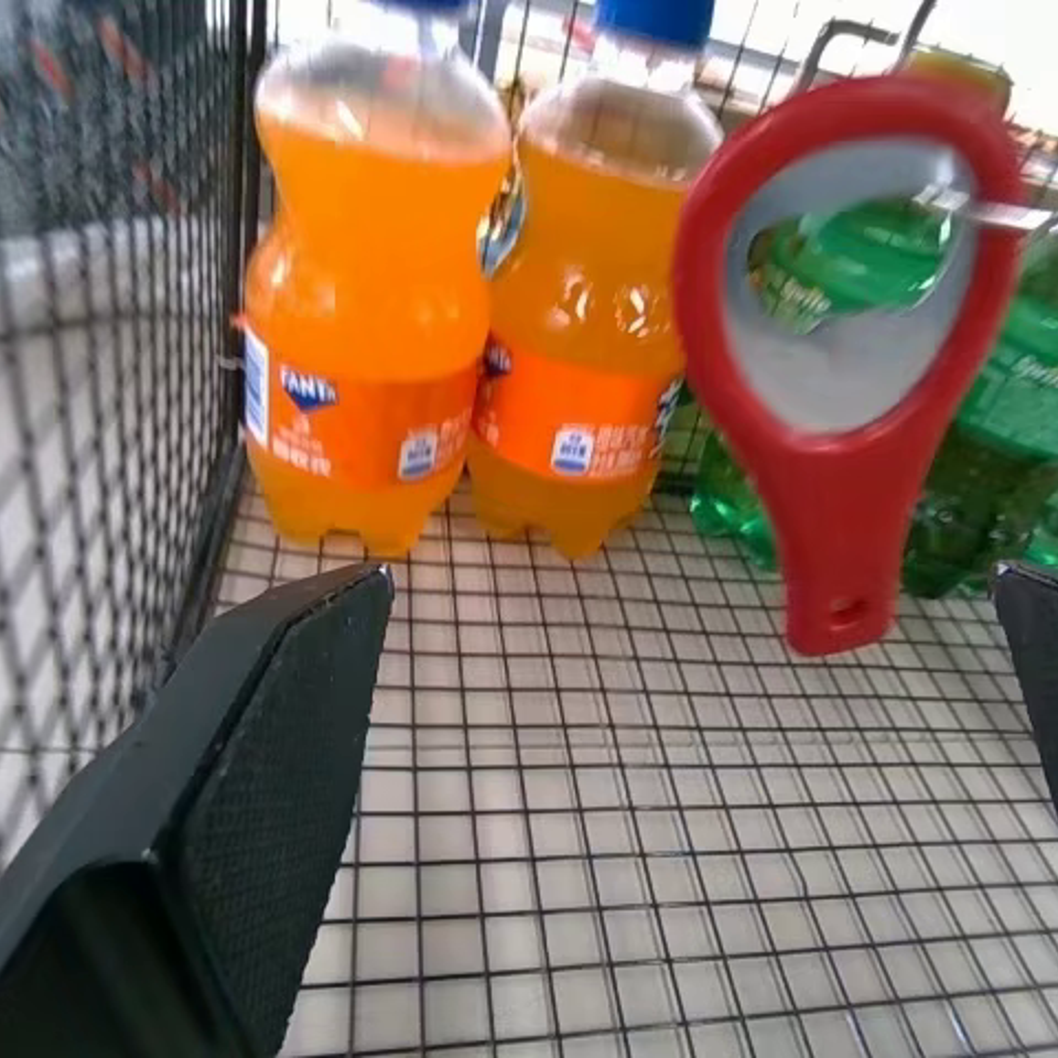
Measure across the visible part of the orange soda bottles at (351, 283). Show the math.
Actual span ≈ 6.0 cm
Opposite edges: (247, 278), (485, 290)
Span in pixels = √((485 - 247)² + (290 - 278)²) = 238 px
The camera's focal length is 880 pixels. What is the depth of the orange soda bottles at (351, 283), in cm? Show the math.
Depth = focal length · actual span / span in pixels = 880 · 6.0 / 238 = 22.2 cm
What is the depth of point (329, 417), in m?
0.229
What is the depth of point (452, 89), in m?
0.203
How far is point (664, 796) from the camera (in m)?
0.221
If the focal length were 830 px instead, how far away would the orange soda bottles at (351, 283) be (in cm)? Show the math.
Depth = focal length · actual span / span in pixels = 830 · 6.0 / 238 = 20.9 cm
